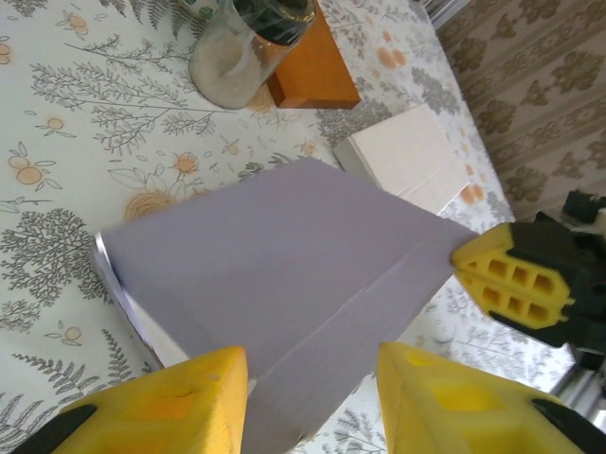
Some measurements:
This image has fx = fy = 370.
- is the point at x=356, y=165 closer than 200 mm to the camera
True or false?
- False
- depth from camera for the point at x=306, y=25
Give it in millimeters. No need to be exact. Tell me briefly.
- 274 mm, roughly.
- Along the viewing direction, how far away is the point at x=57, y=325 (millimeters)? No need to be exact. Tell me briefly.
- It's 212 mm away.
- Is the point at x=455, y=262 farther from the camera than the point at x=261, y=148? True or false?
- False
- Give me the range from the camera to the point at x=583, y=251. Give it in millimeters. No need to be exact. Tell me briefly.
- Around 202 mm.
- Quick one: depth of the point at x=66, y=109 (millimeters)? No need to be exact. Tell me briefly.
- Estimated at 255 mm.
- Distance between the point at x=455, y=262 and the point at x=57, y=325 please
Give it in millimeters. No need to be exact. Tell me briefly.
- Looks like 238 mm.
